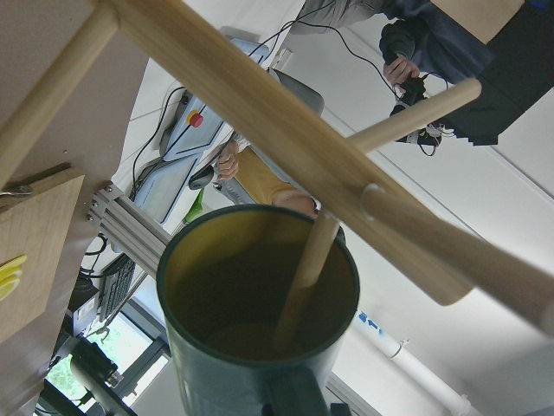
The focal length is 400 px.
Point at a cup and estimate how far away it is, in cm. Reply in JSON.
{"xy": [226, 270], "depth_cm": 20.4}
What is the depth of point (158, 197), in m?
1.030
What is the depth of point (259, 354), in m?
0.209
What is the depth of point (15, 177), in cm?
38.4
